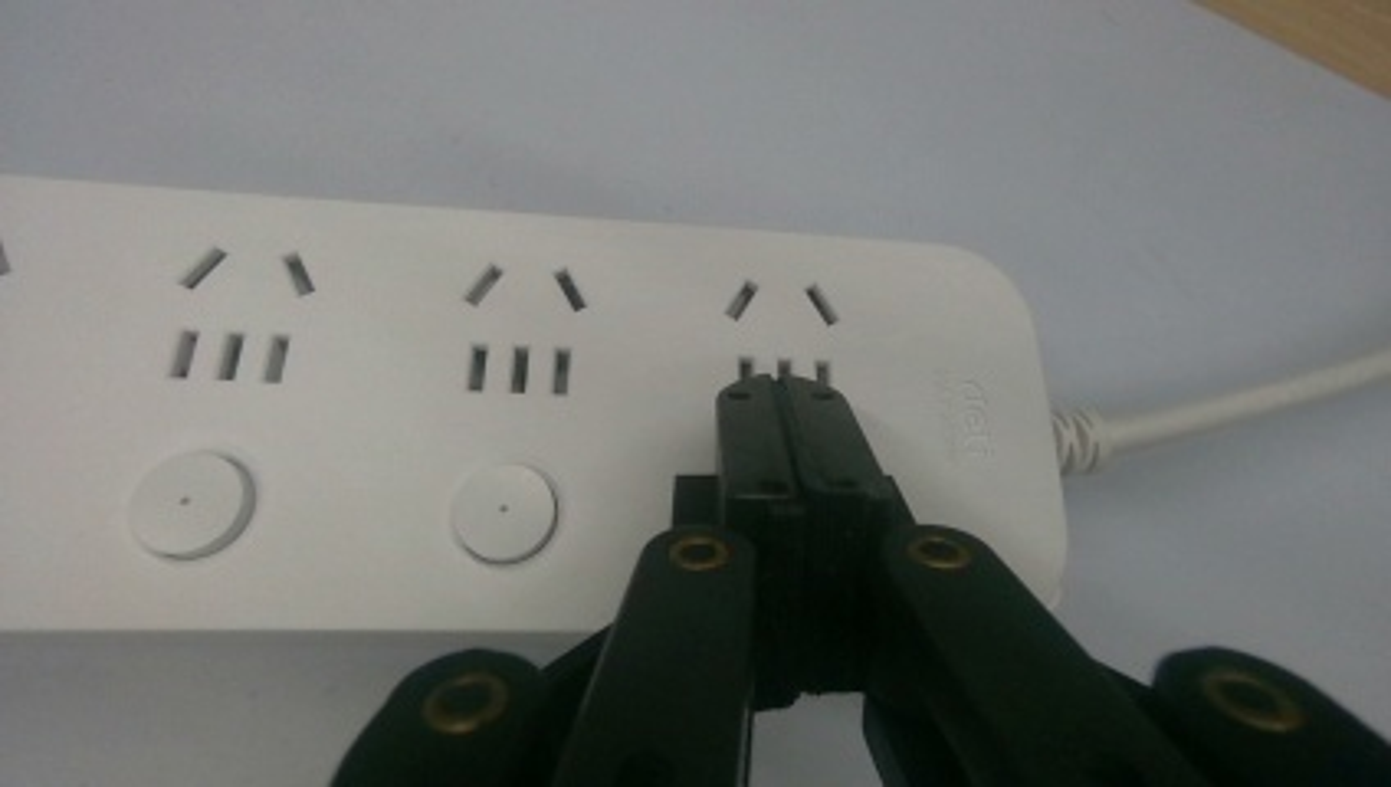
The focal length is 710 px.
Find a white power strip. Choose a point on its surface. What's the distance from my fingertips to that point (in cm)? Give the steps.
Where the fingertips would meet: pixel (750, 447), depth ≈ 11.2 cm
White power strip: pixel (359, 404), depth ≈ 10.4 cm
Ahead = object depth - fingertip depth = 10.4 - 11.2 = -0.8 cm
Right of the fingertips ≈ -5.8 cm
Down from the fingertips ≈ -0.7 cm
Total distance = √(ahead² + right² + down²) = √((-0.8)² + (-5.8)² + (-0.7)²) = 5.9 cm
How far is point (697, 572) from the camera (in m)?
0.069
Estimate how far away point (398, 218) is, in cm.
11.4
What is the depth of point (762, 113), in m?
0.170
